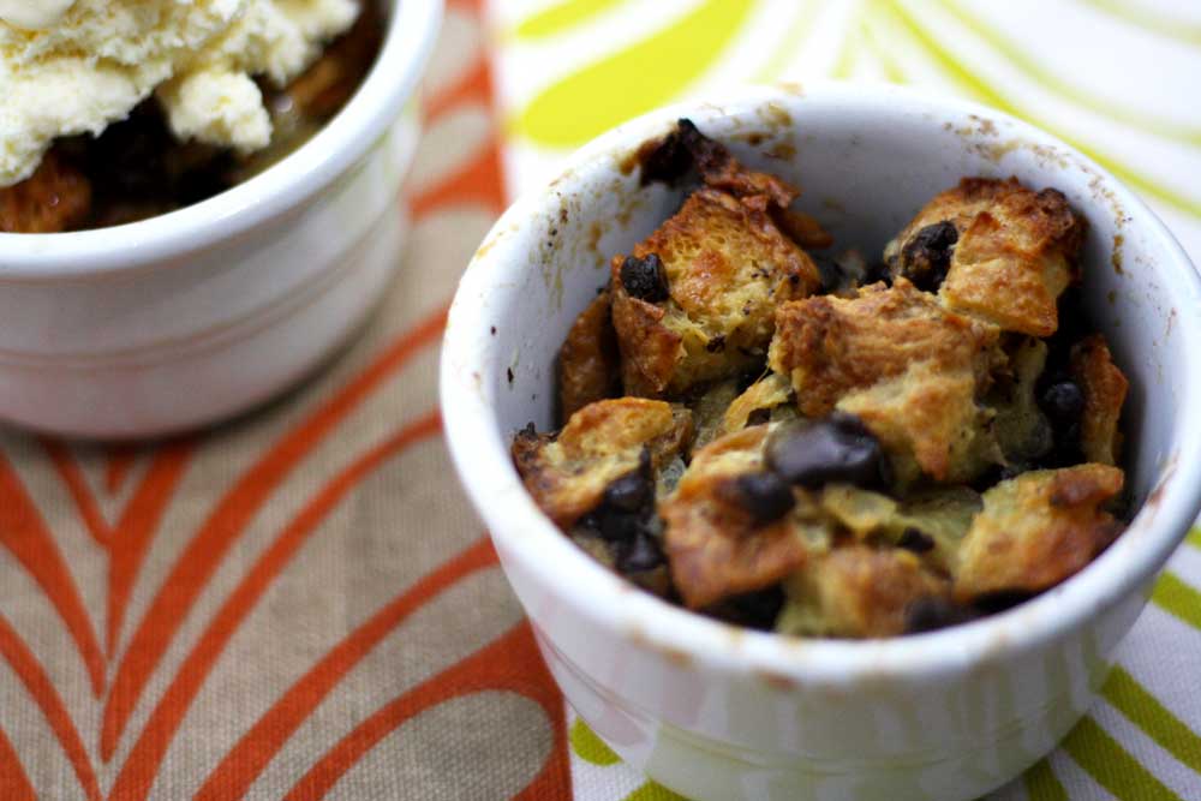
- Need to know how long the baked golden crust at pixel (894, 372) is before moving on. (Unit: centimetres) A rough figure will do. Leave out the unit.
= 3
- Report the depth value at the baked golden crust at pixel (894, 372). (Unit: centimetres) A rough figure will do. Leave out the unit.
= 21
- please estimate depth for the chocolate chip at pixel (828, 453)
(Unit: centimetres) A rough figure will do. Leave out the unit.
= 21
